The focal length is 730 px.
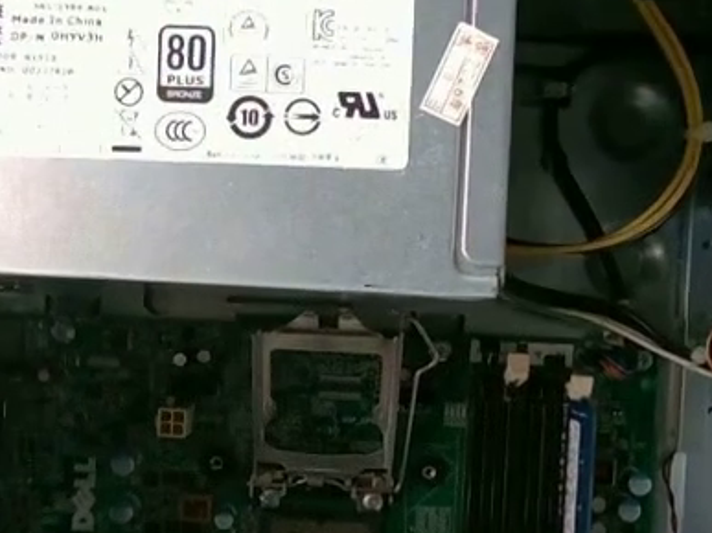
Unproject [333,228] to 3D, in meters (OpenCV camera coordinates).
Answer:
(-0.004, -0.006, 0.115)

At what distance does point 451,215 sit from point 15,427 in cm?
19.8

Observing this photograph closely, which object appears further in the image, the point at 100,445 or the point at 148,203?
the point at 100,445

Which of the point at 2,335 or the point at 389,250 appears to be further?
the point at 2,335

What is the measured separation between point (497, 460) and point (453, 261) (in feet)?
0.506

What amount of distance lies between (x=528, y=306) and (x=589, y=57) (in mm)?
94

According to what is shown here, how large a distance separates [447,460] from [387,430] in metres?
0.030

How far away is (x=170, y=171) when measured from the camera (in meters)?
0.115

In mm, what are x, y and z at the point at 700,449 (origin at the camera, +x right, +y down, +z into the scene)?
(127, 68, 267)

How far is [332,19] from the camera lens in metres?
0.117

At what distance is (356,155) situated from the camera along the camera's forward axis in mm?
116

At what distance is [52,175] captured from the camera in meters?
0.114

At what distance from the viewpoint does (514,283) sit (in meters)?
0.253

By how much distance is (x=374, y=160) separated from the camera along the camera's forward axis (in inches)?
4.57

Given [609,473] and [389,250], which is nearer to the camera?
[389,250]

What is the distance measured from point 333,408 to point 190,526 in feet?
0.214

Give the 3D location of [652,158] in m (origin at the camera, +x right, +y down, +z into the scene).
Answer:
(0.108, -0.039, 0.274)

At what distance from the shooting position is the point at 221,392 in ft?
0.824

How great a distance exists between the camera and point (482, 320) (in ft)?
0.859

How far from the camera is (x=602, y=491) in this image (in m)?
0.250
